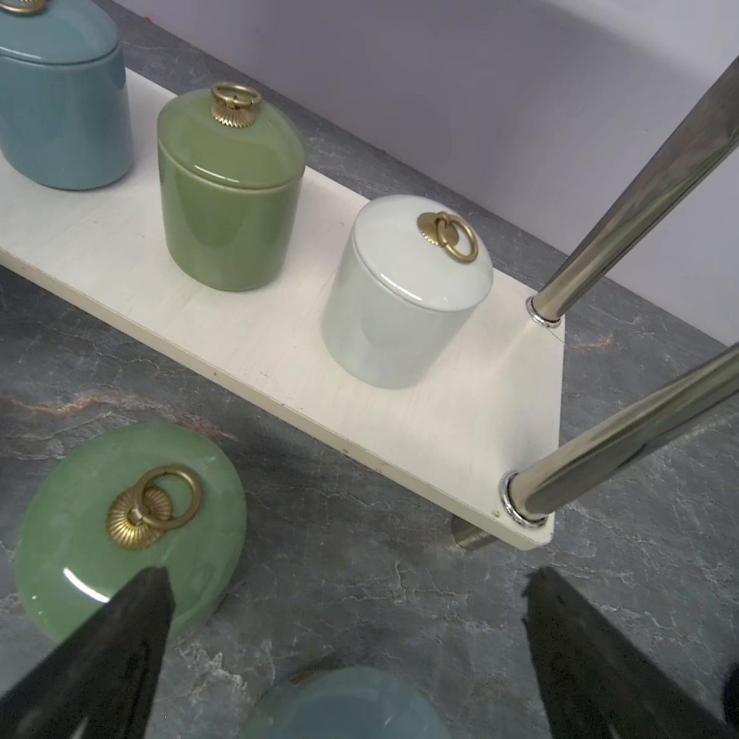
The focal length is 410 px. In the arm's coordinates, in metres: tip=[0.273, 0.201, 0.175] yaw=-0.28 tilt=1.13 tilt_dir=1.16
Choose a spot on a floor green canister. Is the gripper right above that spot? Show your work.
Floor green canister: at (108, 530)
Spot straight below the gripper: (266, 653)
Offset right in the image ≈ -0.070 m
Offset up in the image ≈ 0.027 m
Image right, in the arm's axes = (cos(yaw), sin(yaw)) = (cos(-0.28), sin(-0.28)) = (0.961, -0.276)
Image up, in the arm's axes = (-sin(yaw), cos(yaw)) = (0.276, 0.961)
Move = offset right × image right + offset up × image up = -0.070 × (0.961, -0.276) + 0.027 × (0.276, 0.961) = (-0.060, 0.045) m
Goal = tip + move = (0.273, 0.201) + (-0.060, 0.045) = (0.213, 0.246) m
Distance to move = √((-0.060)² + 0.045²) = 0.075 m
Lined up (within 0.02 m)? 0.075 ≥ 0.02, so no
